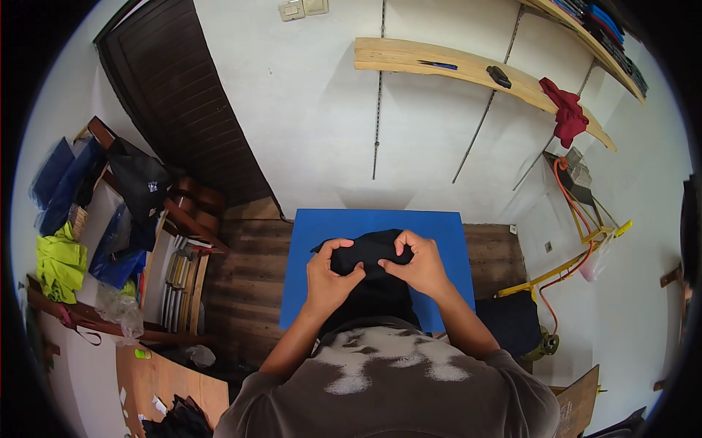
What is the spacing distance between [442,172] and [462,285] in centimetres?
73.5

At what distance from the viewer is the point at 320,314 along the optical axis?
0.383 m

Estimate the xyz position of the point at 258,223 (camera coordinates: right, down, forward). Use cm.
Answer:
(-86.7, -7.2, 185.3)

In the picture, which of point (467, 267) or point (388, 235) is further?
point (467, 267)

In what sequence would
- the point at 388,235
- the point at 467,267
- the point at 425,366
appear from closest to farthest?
1. the point at 425,366
2. the point at 388,235
3. the point at 467,267

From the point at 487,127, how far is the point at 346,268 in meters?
0.995

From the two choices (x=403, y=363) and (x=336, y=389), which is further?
(x=403, y=363)

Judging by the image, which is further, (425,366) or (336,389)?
(425,366)

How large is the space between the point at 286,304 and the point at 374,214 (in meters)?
0.482

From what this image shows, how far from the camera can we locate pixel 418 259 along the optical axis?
384 mm

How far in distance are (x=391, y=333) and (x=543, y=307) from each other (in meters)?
1.702

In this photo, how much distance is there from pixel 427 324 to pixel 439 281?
1.397ft

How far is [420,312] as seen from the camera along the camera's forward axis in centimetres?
71.2

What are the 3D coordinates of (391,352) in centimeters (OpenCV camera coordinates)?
(5.6, 19.5, 32.0)

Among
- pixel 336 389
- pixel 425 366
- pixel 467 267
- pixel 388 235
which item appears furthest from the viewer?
pixel 467 267

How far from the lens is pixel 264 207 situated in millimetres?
1955

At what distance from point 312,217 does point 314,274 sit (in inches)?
20.45

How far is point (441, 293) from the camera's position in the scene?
0.377 meters

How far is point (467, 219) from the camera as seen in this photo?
167.8 centimetres

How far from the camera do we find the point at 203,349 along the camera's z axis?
1.117m

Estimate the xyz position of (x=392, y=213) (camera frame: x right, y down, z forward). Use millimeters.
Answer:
(147, -71, 901)

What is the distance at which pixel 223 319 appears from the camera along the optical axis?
140.7cm

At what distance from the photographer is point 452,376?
0.222 meters
